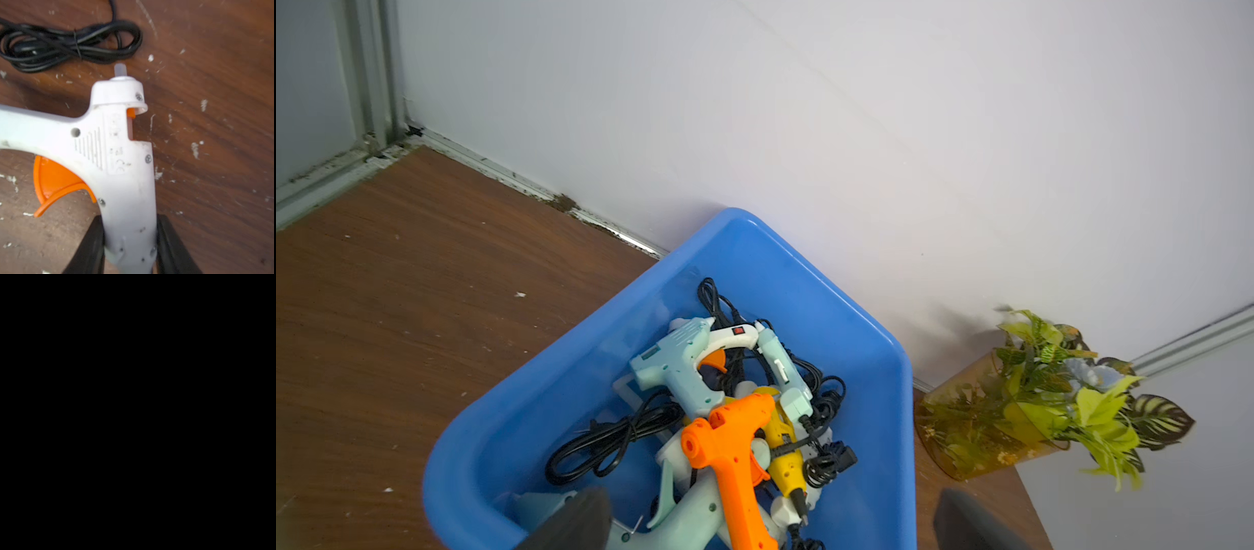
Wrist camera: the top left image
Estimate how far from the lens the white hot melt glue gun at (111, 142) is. It's about 7.3cm away.
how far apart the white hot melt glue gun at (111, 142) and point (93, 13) Just about 12.2cm.
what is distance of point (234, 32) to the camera 14.8cm from the camera.
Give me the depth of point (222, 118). It's roughly 13.9cm from the lens.
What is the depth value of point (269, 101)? 14.6cm.
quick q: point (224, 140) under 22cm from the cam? Yep.
